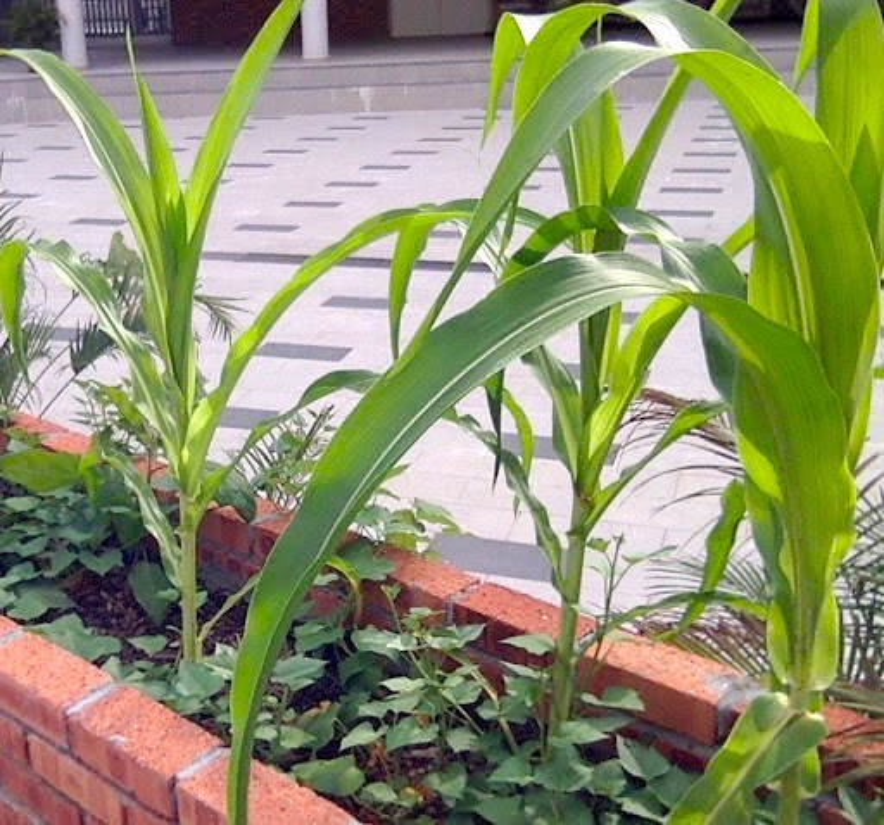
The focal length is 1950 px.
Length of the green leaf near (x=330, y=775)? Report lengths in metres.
0.10
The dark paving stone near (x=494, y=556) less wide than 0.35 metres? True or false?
True
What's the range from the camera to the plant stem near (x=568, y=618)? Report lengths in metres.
2.70
